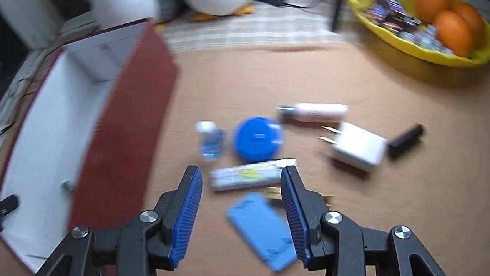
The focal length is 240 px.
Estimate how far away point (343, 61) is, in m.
0.292
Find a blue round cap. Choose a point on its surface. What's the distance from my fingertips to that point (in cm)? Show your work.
Where the fingertips would meet: at (242, 176), depth ≈ 12.9 cm
Blue round cap: at (257, 141), depth ≈ 24.2 cm
Ahead = object depth - fingertip depth = 24.2 - 12.9 = 11.3 cm
Right of the fingertips ≈ 1.6 cm
Down from the fingertips ≈ -0.5 cm
Straight-line distance = √(ahead² + right² + down²) = √(11.3² + 1.6² + (-0.5)²) = 11.4 cm
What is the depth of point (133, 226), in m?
0.070
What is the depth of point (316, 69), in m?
0.293
